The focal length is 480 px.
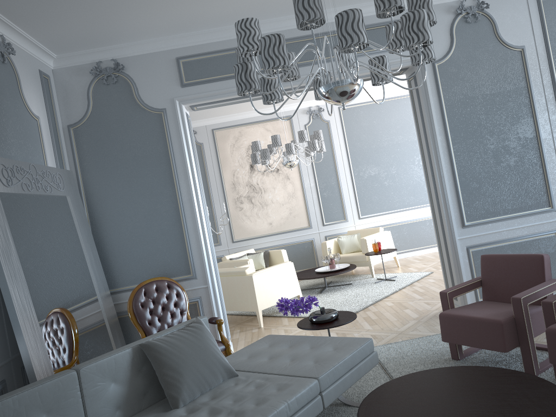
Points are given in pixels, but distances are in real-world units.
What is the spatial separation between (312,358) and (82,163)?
2.54 m

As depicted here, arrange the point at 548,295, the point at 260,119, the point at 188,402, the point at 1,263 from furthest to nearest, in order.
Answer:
the point at 260,119
the point at 548,295
the point at 1,263
the point at 188,402

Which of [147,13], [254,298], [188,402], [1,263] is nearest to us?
[188,402]

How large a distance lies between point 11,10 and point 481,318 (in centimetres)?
346

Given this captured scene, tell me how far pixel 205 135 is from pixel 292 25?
3.85 metres

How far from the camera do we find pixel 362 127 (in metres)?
7.75

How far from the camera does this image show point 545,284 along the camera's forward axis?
113 inches

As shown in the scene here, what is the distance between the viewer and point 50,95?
3846 millimetres

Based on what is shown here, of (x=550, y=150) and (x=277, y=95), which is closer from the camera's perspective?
(x=277, y=95)

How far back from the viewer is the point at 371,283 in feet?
20.3

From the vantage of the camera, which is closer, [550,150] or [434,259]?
[550,150]

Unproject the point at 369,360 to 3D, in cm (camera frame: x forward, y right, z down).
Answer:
(271, 51, 90)

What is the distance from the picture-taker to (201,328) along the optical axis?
257 centimetres

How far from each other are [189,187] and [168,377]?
1.97 m

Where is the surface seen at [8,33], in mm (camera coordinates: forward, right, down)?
(3280, -1837, -1132)

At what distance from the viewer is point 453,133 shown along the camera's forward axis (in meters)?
4.10

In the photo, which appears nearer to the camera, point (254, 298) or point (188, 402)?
point (188, 402)

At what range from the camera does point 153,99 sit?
4014mm

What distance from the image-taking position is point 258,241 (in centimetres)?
766

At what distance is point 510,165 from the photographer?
4117mm

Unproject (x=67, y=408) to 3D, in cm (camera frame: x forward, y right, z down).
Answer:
(206, -90, 89)

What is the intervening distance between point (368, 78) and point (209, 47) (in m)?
1.43

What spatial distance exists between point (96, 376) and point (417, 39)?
6.70 feet
